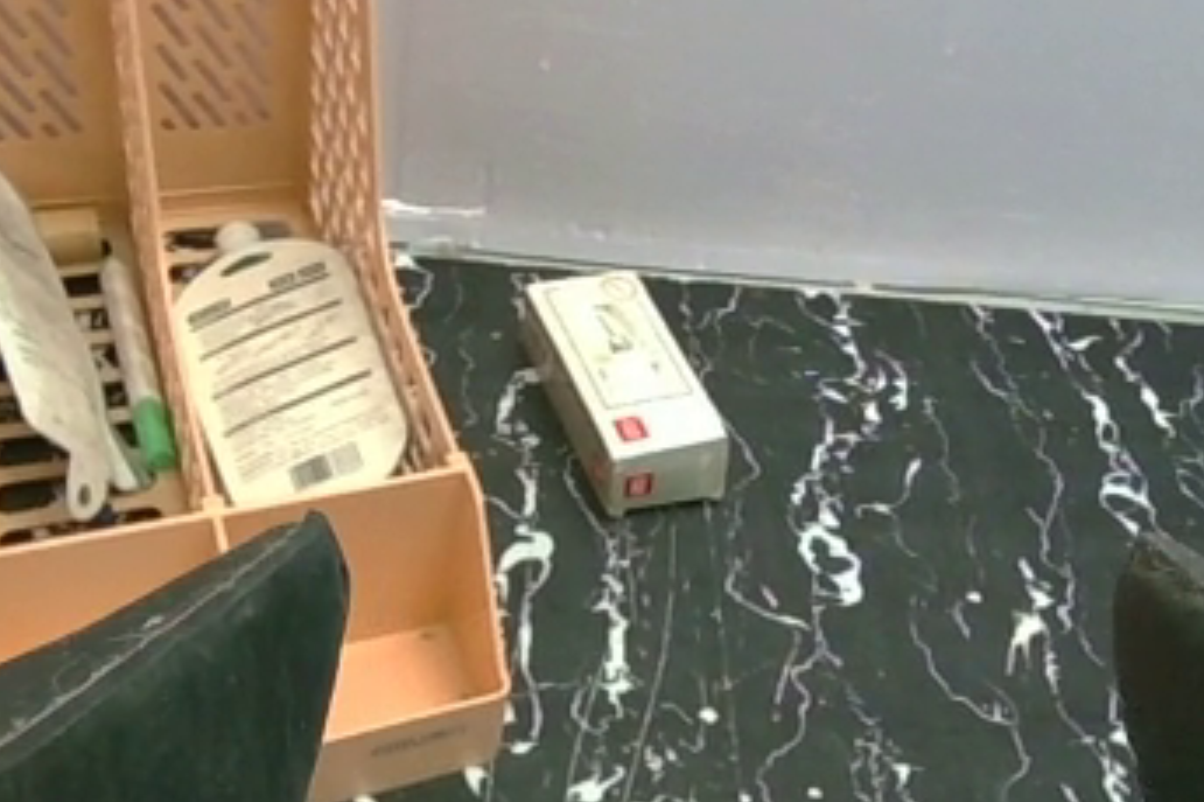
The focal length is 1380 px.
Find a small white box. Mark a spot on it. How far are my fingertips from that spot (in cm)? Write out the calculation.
Where the fingertips would meet: at (720, 565), depth ≈ 14.9 cm
Small white box: at (635, 408), depth ≈ 57.7 cm
Ahead = object depth − fingertip depth = 57.7 − 14.9 = 42.8 cm
Right of the fingertips ≈ -4.1 cm
Down from the fingertips ≈ -1.2 cm
Straight-line distance = √(ahead² + right² + down²) = √(42.8² + (-4.1)² + (-1.2)²) = 43.0 cm
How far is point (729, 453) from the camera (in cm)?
61.8
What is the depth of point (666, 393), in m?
0.588
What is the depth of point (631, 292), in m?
0.630
